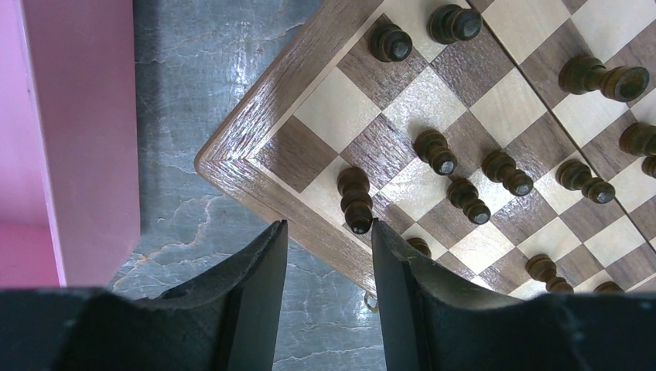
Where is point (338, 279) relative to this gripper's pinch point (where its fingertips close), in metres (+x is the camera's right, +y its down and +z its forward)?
(0.005, 0.048, 0.089)

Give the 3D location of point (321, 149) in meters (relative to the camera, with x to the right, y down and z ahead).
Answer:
(-0.006, -0.018, 0.167)

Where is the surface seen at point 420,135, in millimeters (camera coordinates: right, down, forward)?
(43, -25, 166)

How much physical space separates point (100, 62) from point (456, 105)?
158 mm

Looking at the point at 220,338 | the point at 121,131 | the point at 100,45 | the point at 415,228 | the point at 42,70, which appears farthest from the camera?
the point at 415,228

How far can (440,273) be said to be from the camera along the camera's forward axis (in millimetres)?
88

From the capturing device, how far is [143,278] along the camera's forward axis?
0.227 m

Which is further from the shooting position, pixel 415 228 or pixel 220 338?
pixel 415 228

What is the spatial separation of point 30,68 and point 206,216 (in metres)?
0.122

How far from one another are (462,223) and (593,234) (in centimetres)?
8.6

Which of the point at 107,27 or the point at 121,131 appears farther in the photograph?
the point at 121,131

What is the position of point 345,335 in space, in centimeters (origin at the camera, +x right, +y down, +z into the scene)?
(1.0, 11.9, 26.5)

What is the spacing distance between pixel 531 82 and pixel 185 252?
222 millimetres

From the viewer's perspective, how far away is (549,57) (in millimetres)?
154

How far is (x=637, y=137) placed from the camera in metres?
0.167

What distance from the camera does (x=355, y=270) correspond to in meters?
0.204

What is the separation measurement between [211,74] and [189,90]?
1.5cm

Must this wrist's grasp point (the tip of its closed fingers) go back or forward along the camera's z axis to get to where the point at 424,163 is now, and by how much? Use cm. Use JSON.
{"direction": "forward", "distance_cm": 2.4}

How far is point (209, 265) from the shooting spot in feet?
0.741

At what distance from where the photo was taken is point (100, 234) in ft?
0.511

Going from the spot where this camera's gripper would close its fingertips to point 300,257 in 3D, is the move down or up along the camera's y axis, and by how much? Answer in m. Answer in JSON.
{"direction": "down", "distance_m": 0.030}

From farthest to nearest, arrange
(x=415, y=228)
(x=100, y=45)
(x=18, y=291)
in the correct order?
1. (x=415, y=228)
2. (x=100, y=45)
3. (x=18, y=291)

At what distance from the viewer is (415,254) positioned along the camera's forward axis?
0.333 ft

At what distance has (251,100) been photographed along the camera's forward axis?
0.154m

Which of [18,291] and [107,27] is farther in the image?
[107,27]

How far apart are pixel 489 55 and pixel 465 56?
0.44 inches

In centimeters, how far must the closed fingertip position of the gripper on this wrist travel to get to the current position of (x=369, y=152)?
4.6
